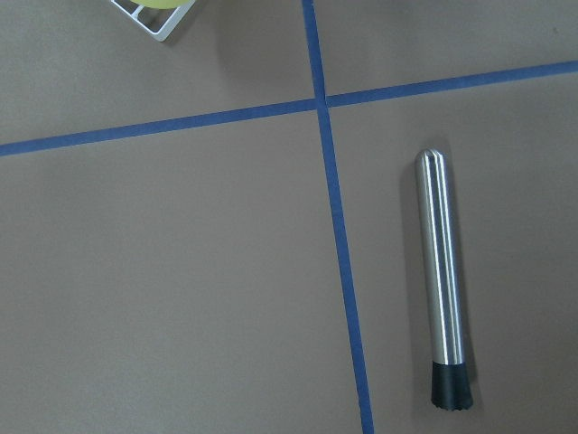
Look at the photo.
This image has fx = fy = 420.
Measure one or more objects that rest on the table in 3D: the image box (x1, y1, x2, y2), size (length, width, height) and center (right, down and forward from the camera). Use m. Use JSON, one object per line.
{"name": "silver metal muddler", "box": [415, 149, 472, 410], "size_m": [0.207, 0.030, 0.021], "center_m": [0.125, 0.050, 0.346]}

